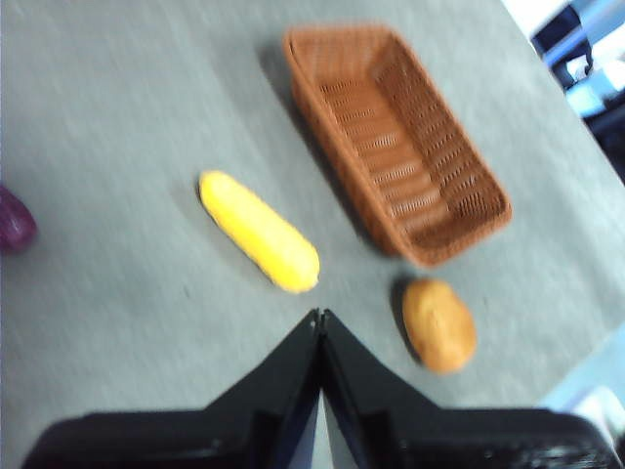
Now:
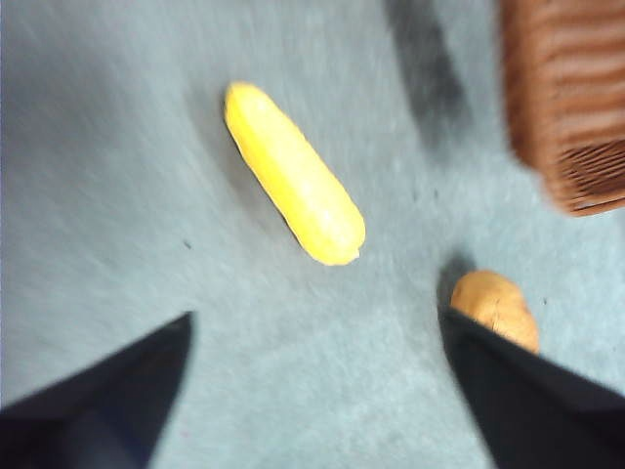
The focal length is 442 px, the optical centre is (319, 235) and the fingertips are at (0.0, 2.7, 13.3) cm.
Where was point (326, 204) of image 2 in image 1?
[285, 244]
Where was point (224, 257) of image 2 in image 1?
[215, 298]
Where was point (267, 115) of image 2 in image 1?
[231, 190]
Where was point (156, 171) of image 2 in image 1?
[156, 244]
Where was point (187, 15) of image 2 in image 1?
[163, 134]
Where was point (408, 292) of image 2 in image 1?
[367, 308]
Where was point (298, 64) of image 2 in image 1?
[248, 154]
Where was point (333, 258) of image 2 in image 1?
[298, 285]
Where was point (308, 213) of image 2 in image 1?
[272, 253]
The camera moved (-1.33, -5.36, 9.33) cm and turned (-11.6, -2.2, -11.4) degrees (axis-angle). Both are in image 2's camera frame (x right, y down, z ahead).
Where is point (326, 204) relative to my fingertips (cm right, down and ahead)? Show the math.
Match in image 1: (285, 244)
Lens distortion: small
With the camera's turn undone = (285, 244) rotated by (11.6, 2.2, 11.4) degrees = (309, 149)
Parallax in y = 149 - 204 = -55 px
Pixels from centre = 149 - 235 = -86 px
Depth = (focal length · move down - pixels from centre · move ahead) / parallax = (442 · (-5.36) - (-86) · 9.33) / (-55) = (-2369.12 - (-802.38)) / (-55) = -1566.74 / (-55) = 28.5 cm
Right of the camera = (x - centre x) · depth / focal length = (326 - 319) · 28.5 / 442 = 0.5 cm
Down from the camera = (y - centre y) · depth / focal length = (204 - 235) · 28.5 / 442 = -2.0 cm
From the fingertips = (right, down, depth) - fingertips = (0.5, -2.0, 28.5) - (0.0, 2.7, 13.3) = (0.5, -4.7, 15.2) cm
Between the fingers? no
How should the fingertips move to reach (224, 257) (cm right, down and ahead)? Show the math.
Match in image 1: (215, 298)
Lens distortion: small
With the camera's turn undone = (215, 298) rotated by (11.6, 2.2, 11.4) degrees = (232, 189)
Parallax in y = 189 - 257 = -68 px
Pixels from centre = 189 - 235 = -46 px
Depth = (focal length · move down - pixels from centre · move ahead) / parallax = (442 · (-5.36) - (-46) · 9.33) / (-68) = (-2369.12 - (-429.18)) / (-68) = -1939.94 / (-68) = 28.5 cm
Right of the camera = (x - centre x) · depth / focal length = (224 - 319) · 28.5 / 442 = -6.1 cm
Down from the camera = (y - centre y) · depth / focal length = (257 - 235) · 28.5 / 442 = 1.4 cm
From the fingertips = (right, down, depth) - fingertips = (-6.1, 1.4, 28.5) - (0.0, 2.7, 13.3) = (-6.1, -1.3, 15.2) cm
Between the fingers? no
